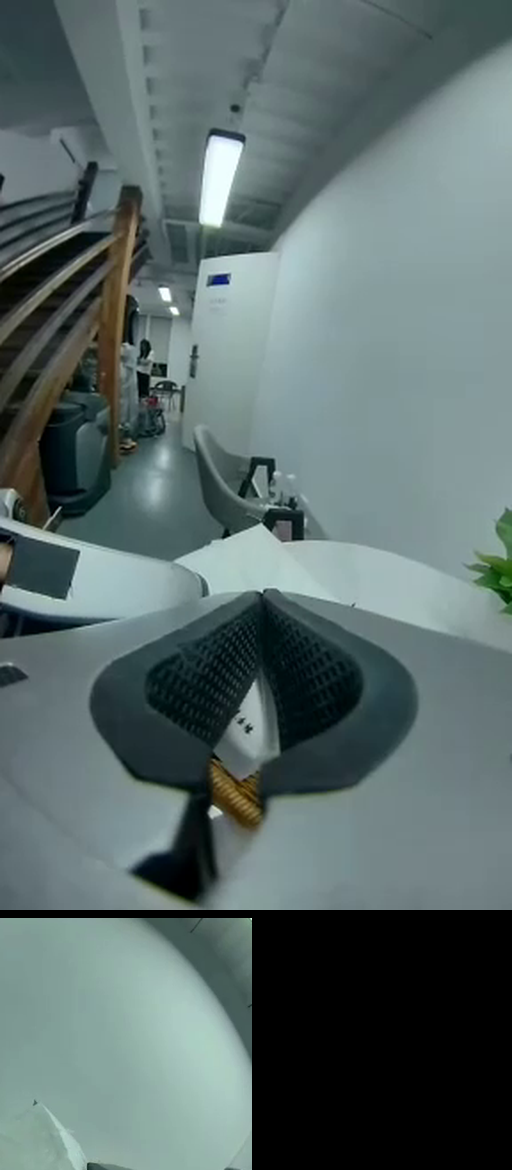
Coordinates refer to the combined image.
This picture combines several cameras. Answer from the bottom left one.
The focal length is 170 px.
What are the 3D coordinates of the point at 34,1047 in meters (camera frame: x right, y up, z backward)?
(-0.364, -0.003, -0.639)

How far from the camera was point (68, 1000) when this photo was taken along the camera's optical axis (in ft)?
2.558

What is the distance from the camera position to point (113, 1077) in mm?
745

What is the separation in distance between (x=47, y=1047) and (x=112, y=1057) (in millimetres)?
283

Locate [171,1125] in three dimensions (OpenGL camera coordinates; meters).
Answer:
(0.234, -0.362, -0.807)

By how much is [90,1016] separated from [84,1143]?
552 mm

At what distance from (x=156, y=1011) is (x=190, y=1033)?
0.750 feet

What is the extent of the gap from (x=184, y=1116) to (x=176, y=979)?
0.771 metres

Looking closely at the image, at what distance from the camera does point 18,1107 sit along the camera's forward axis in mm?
529

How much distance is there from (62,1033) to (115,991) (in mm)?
359

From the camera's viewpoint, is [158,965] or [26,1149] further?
[158,965]

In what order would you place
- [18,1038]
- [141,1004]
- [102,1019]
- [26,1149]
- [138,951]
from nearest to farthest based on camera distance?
[26,1149]
[18,1038]
[102,1019]
[141,1004]
[138,951]

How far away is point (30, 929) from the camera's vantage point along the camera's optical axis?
2.808 feet

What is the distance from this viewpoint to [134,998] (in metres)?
0.935

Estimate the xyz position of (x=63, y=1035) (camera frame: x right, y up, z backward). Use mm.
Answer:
(-256, 40, -710)

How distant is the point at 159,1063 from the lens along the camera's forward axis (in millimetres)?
874

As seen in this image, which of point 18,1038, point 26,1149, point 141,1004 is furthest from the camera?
point 141,1004

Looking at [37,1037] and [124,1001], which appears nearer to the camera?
[37,1037]

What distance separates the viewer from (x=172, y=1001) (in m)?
1.049

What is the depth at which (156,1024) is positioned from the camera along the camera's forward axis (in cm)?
93.9

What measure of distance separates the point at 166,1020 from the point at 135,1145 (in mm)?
632

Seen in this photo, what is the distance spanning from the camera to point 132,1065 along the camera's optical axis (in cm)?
80.5

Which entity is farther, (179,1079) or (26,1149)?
(179,1079)
